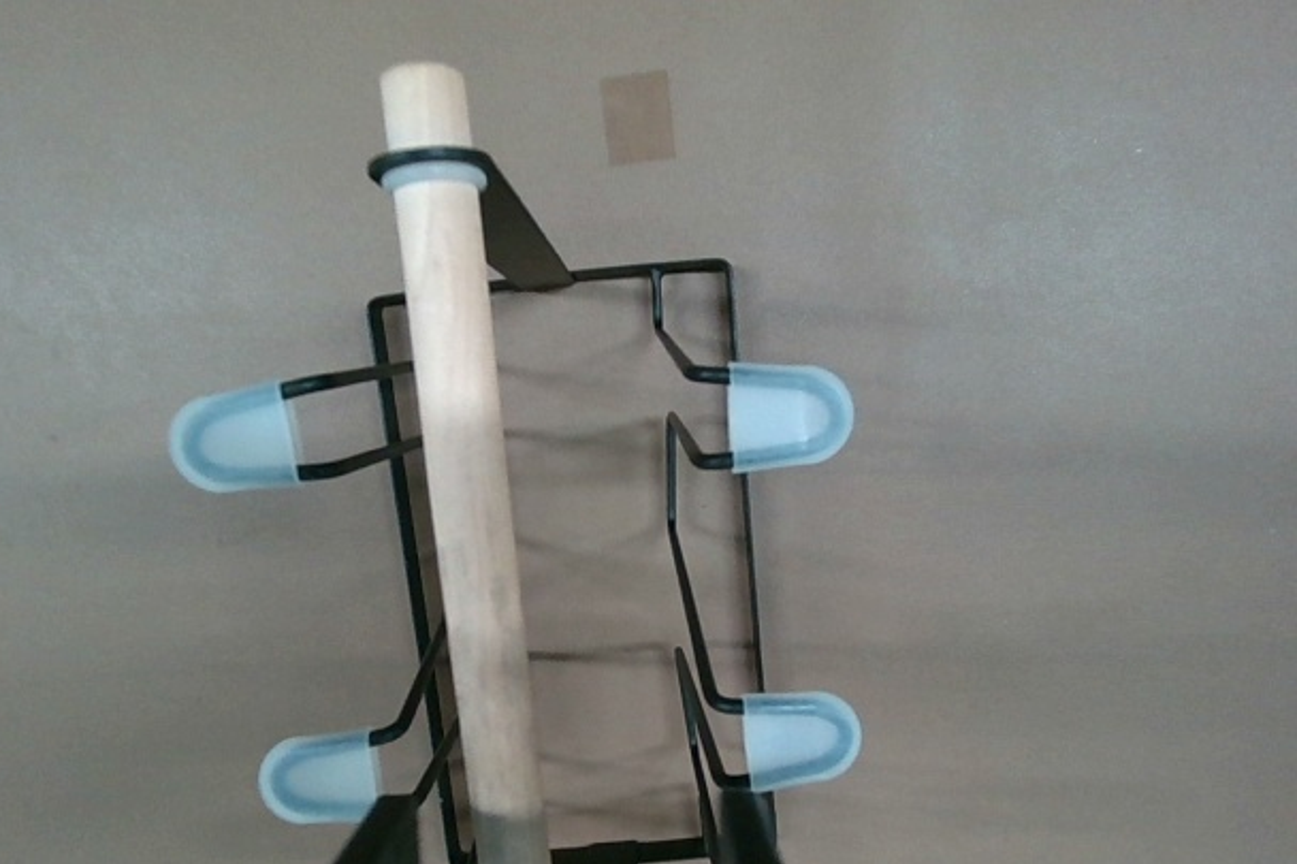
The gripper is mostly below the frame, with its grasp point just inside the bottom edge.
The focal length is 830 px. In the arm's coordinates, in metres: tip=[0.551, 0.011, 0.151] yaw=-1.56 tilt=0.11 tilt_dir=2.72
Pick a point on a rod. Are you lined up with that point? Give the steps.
Rod: pixel (476, 489)
Going straight down, the gripper lands at: (569, 831)
Error right in the picture: about -0.012 m
Error up in the picture: about 0.070 m
Picture right, in the arm's axes = (cos(yaw), sin(yaw)) = (cos(-1.56), sin(-1.56)) = (0.011, -1.000)
Picture up, in the arm's axes = (-sin(yaw), cos(yaw)) = (1.000, 0.011)
Move = error right * picture right + error up * picture up = -0.012 * (0.011, -1.000) + 0.070 * (1.000, 0.011) = (0.070, 0.013) m
Target = tip + move = (0.551, 0.011) + (0.070, 0.013) = (0.621, 0.024) m
Distance to move = sqrt(0.070^2 + 0.013^2) = 0.071 m
Lined up (within 0.02 m)? 0.071 >= 0.02, so no
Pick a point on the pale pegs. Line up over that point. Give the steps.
Pale pegs: pixel (786, 414)
Going straight down, the gripper lands at: (569, 831)
Error right in the picture: about 0.044 m
Error up in the picture: about 0.081 m
Picture right, in the arm's axes = (cos(yaw), sin(yaw)) = (cos(-1.56), sin(-1.56)) = (0.011, -1.000)
Picture up, in the arm's axes = (-sin(yaw), cos(yaw)) = (1.000, 0.011)
Move = error right * picture right + error up * picture up = 0.044 * (0.011, -1.000) + 0.081 * (1.000, 0.011) = (0.081, -0.043) m
Target = tip + move = (0.551, 0.011) + (0.081, -0.043) = (0.632, -0.032) m
Distance to move = sqrt(0.081^2 + (-0.043)^2) = 0.092 m
Already lined up (within 0.02 m)? 0.092 >= 0.02, so no
